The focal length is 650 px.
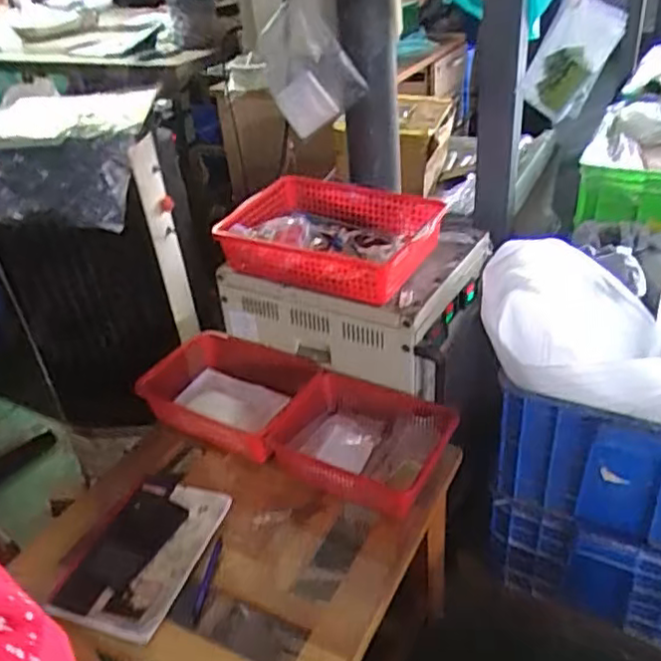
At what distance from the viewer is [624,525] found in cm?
102.5

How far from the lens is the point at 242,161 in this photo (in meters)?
2.315

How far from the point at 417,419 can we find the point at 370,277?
259 millimetres

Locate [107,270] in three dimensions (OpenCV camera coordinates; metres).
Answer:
(-0.444, -0.120, 1.297)

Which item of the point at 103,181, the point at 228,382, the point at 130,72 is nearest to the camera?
the point at 103,181

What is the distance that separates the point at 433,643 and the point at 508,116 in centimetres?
103.1

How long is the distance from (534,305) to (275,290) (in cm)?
44.4

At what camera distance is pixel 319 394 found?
3.841 feet

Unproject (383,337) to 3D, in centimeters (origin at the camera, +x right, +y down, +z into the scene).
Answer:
(8.9, 1.2, 109.0)

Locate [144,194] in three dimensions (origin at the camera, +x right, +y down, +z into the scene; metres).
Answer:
(-0.347, -0.254, 1.223)

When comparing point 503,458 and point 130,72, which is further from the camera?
point 130,72

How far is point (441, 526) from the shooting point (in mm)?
1175

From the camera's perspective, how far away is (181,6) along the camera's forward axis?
2100 millimetres

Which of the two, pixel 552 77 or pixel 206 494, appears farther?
pixel 552 77

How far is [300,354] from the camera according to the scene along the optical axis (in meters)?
1.207

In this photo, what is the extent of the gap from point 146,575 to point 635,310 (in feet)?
2.758

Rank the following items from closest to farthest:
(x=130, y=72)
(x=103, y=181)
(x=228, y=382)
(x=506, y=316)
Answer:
1. (x=506, y=316)
2. (x=103, y=181)
3. (x=228, y=382)
4. (x=130, y=72)

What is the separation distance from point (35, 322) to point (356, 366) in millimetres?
713

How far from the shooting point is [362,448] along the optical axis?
1.109 meters

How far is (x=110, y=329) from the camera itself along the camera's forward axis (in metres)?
1.392

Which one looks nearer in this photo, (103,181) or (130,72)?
(103,181)

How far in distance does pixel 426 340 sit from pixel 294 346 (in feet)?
0.851

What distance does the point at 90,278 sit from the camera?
1313 millimetres
